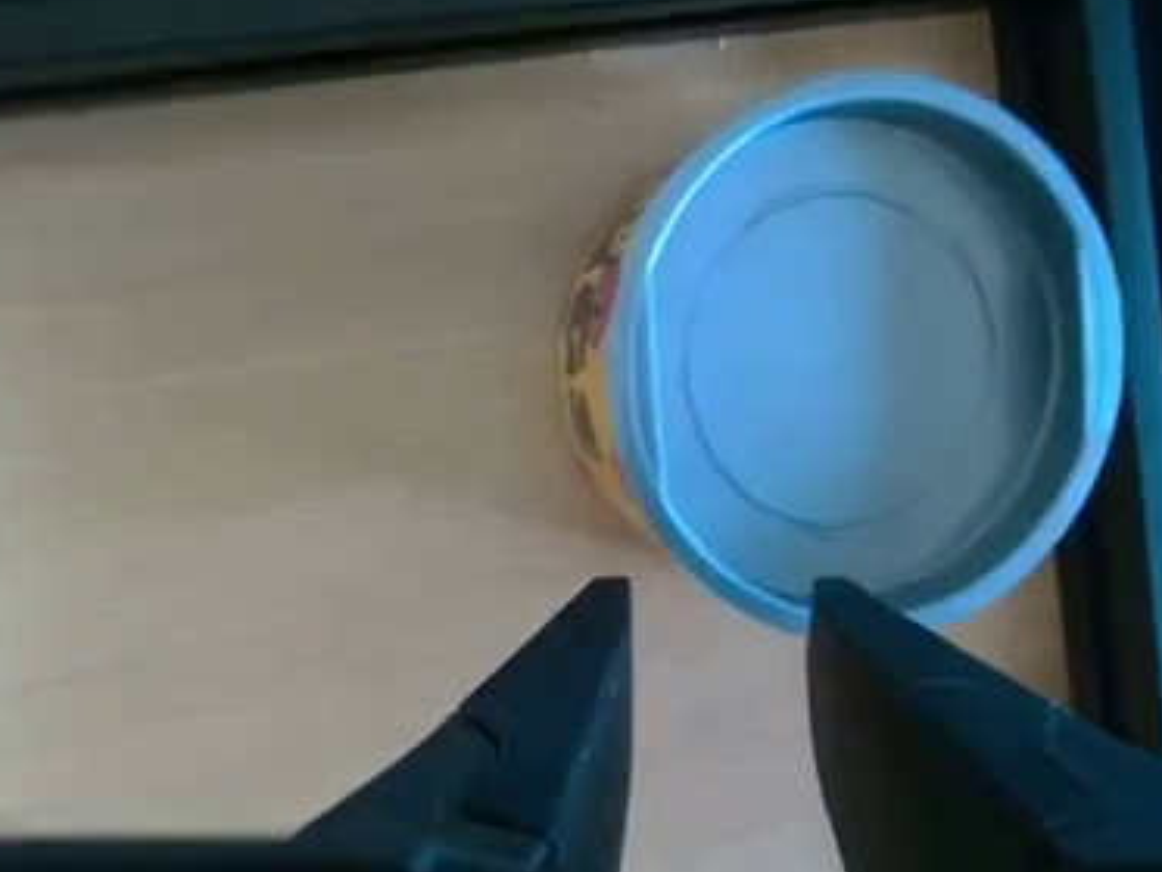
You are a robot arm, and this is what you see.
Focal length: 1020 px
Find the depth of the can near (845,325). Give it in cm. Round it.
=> Around 12 cm.
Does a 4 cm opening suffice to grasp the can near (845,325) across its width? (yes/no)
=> No.
